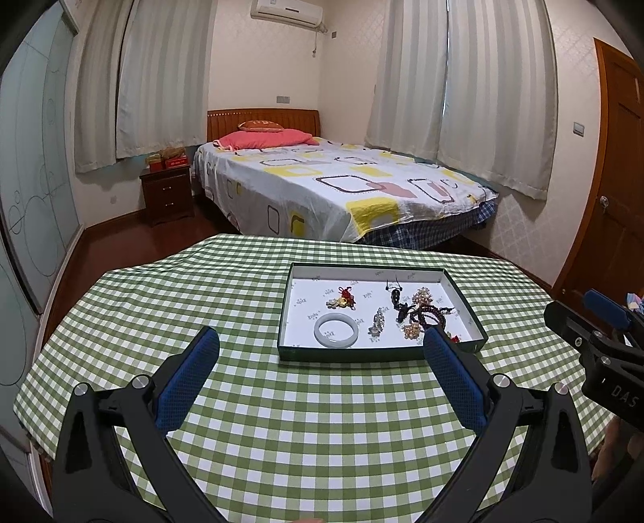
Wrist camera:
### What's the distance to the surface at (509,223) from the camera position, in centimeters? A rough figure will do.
141 cm

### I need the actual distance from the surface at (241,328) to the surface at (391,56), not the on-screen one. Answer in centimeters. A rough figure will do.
238 cm

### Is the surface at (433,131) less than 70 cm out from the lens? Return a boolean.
False

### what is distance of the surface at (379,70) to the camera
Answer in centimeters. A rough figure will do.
170 cm

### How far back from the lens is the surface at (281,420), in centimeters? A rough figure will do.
25 cm

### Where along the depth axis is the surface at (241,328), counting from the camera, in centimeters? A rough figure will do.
37 cm

